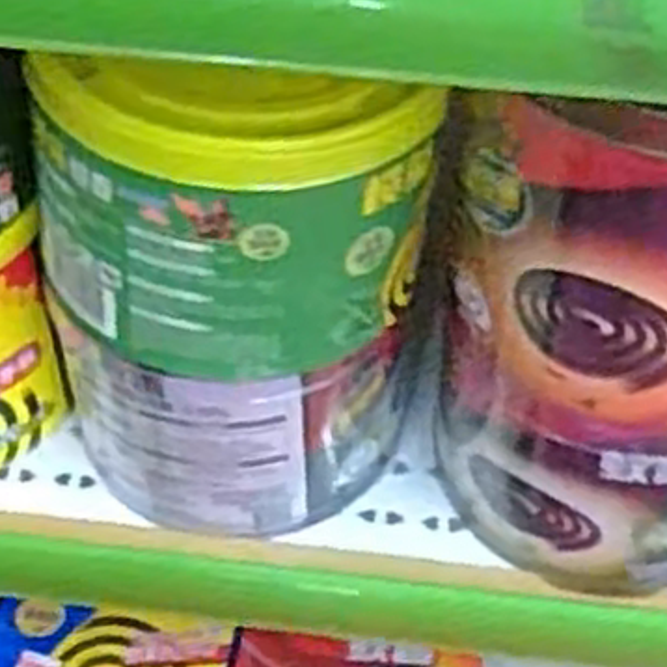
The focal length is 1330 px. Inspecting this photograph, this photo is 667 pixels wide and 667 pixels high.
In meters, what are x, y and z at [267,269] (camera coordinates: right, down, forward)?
(-0.020, -0.020, 0.406)

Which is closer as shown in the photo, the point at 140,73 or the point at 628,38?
the point at 628,38

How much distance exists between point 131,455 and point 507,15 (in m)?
0.26

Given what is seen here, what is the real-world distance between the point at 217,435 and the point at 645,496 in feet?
0.49

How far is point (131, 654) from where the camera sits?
72.2 centimetres

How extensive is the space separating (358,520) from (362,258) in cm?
14.5

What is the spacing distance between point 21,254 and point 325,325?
12.1cm

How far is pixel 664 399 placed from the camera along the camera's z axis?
41.4 centimetres

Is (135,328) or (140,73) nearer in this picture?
(140,73)

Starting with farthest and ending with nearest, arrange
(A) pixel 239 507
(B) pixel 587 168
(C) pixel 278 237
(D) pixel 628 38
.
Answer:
(A) pixel 239 507 → (C) pixel 278 237 → (B) pixel 587 168 → (D) pixel 628 38

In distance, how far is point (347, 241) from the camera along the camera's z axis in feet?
1.35

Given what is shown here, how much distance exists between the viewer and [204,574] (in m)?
0.51

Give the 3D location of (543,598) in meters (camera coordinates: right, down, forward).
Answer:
(0.079, 0.099, 0.501)

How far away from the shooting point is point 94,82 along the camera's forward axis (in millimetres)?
383

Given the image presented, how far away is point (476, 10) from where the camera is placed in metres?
0.30

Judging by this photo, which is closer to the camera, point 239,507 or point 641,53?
point 641,53

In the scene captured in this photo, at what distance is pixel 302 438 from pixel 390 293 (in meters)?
0.07

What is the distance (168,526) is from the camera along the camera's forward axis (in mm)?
511

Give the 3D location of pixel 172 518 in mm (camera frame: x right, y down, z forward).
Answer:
(-62, 71, 511)

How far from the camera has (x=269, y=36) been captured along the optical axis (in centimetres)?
30.7

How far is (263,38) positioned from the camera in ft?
1.01

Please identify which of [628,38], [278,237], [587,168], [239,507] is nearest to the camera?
[628,38]

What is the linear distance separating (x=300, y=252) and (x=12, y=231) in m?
0.12
